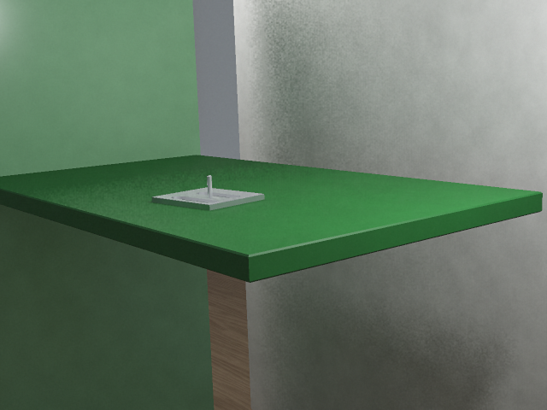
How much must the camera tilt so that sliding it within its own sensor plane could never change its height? About 80 degrees
